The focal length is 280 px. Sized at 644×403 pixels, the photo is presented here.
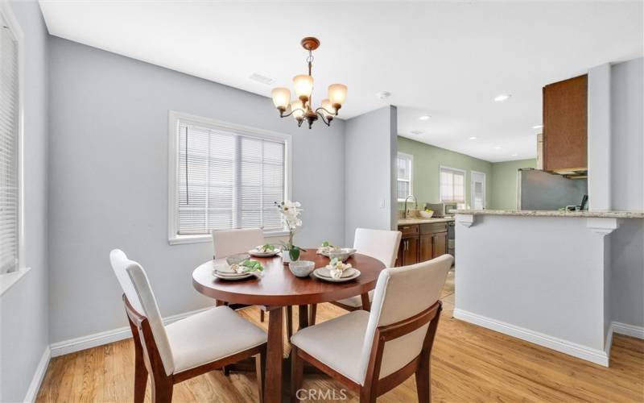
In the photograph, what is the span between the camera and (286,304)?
1229 millimetres

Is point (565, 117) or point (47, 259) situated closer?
point (47, 259)

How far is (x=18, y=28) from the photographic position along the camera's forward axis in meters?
1.44

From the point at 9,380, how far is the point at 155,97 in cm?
220

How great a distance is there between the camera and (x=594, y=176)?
2541 mm

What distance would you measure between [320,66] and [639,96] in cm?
282

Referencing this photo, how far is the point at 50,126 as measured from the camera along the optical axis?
2.10 metres

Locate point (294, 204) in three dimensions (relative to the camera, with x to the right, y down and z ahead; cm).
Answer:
(-18, 2, 183)

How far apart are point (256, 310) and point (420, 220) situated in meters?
3.07

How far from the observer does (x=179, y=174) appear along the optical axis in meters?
2.72

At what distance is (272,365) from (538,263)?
2325 mm

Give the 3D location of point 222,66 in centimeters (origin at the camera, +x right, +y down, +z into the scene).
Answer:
(-93, -126, 257)

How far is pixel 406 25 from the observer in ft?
6.51

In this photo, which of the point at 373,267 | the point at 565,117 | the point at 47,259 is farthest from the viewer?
the point at 565,117

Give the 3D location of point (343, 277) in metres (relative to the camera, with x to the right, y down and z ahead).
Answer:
(0.11, 0.40, 1.44)

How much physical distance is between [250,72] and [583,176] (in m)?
4.06

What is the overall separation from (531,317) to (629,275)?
111cm

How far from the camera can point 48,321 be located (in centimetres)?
208

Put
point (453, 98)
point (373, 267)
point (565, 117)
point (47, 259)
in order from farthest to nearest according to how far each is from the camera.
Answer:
point (453, 98) > point (565, 117) > point (47, 259) > point (373, 267)

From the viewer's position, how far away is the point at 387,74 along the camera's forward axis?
9.00 feet

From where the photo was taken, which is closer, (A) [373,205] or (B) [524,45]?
(B) [524,45]

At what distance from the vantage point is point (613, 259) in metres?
2.61

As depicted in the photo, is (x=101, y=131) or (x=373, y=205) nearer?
(x=101, y=131)
